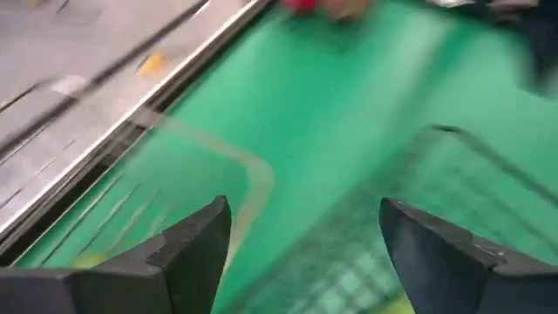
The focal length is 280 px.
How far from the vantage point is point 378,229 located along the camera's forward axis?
31.5 centimetres

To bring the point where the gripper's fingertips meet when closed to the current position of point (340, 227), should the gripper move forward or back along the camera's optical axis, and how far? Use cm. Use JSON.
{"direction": "forward", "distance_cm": 20.4}

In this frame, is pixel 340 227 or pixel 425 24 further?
pixel 425 24

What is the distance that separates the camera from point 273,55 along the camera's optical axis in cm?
43.5

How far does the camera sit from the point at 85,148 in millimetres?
323

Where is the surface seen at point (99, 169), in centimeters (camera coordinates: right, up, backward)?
(-20.8, -1.1, -32.0)

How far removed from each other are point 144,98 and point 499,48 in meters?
0.597

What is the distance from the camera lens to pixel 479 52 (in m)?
0.488

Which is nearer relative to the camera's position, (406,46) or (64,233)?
(64,233)

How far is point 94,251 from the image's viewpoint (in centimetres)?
27.9

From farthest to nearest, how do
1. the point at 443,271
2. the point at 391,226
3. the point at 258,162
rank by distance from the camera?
the point at 258,162, the point at 391,226, the point at 443,271

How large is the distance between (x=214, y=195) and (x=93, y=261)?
132 mm

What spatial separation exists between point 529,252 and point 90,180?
50.2 centimetres

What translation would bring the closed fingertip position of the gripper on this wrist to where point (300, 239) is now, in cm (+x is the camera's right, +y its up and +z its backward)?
(1.0, -6.6, -19.3)

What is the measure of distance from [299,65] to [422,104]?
19.0cm

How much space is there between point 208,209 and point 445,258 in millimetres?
69

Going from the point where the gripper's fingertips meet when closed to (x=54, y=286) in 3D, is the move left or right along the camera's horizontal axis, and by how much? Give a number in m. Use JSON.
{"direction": "left", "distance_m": 0.038}

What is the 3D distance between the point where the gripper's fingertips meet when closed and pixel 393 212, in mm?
31

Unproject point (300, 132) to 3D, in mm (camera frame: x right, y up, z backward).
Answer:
(25, 36, -370)

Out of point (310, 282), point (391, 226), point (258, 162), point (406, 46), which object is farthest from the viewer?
point (406, 46)

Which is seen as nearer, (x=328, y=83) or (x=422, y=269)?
(x=422, y=269)

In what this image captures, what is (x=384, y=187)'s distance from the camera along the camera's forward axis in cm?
34.2

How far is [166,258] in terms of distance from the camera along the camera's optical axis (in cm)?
6.1

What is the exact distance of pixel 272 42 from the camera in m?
0.450

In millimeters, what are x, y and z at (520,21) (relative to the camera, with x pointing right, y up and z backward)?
(433, 251, -507)

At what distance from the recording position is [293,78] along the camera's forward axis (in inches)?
16.33

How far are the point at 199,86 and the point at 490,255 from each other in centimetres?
38.9
